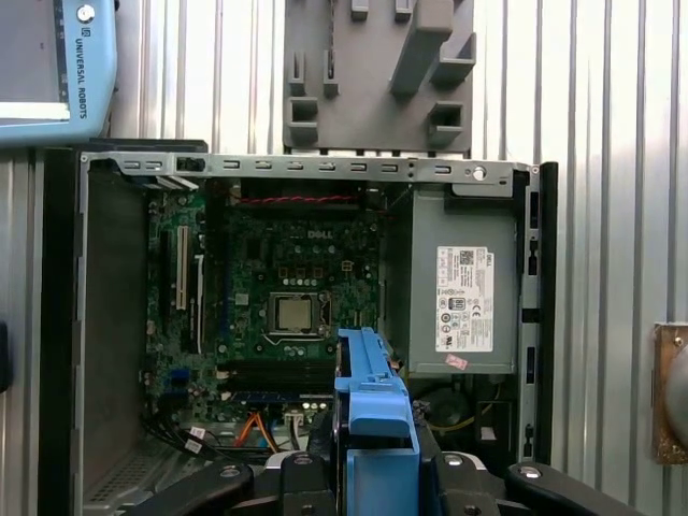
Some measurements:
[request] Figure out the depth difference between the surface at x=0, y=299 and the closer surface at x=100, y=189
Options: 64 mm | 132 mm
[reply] 132 mm
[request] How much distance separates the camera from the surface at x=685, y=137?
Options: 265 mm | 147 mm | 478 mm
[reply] 478 mm
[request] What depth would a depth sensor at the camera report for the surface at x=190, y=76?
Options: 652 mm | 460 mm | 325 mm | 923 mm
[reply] 460 mm
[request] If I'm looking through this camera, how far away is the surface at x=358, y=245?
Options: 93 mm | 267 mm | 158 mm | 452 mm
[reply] 452 mm
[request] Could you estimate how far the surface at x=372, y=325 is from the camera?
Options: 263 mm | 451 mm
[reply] 451 mm
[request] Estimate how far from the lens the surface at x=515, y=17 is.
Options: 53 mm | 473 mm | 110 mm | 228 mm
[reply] 473 mm
